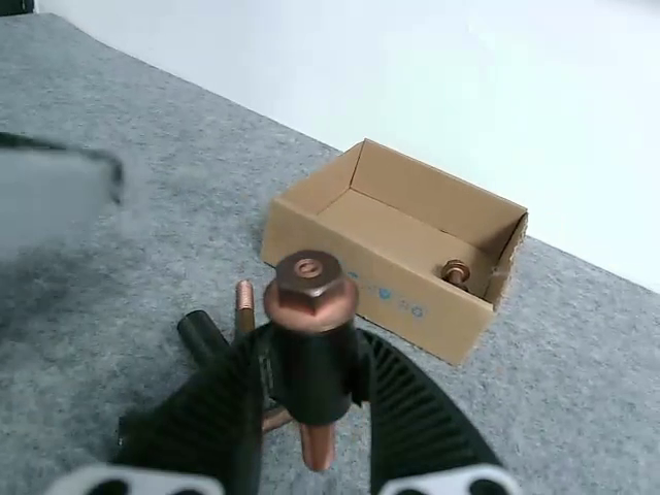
Q: Next, the distance between the point at (x=320, y=90) and the copper bolt near (x=307, y=292). Measure in meters. Use a full sentence.
A: The direct distance between the point at (x=320, y=90) and the copper bolt near (x=307, y=292) works out to 0.431m.
Q: Give me the direct distance from the black sleeve near (x=310, y=376) to the point at (x=208, y=297). Measure in meters. Use a full sentence.
A: distance from the black sleeve near (x=310, y=376) to the point at (x=208, y=297) is roughly 0.191m
Q: In this picture, how far from the camera is the copper bolt near (x=307, y=292)? Measure in meters. Use a full sentence.
A: The camera sees the copper bolt near (x=307, y=292) at a depth of 0.091m.
Q: For this photo, is the point at (x=226, y=74) or the point at (x=38, y=462) closer to the camera? Use a full sentence.
A: Between the point at (x=226, y=74) and the point at (x=38, y=462), the one that comes first in depth is the point at (x=38, y=462).
